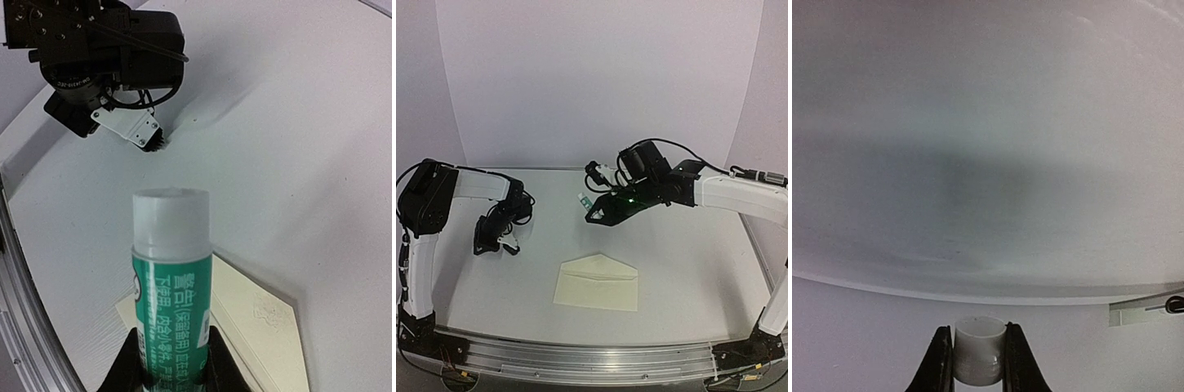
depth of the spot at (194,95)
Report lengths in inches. 14.8 inches
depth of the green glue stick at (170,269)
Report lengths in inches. 2.4 inches
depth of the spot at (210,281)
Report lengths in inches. 2.7 inches
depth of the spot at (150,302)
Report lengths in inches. 2.5 inches
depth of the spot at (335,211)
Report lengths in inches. 10.8 inches
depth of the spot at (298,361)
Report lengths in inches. 9.3 inches
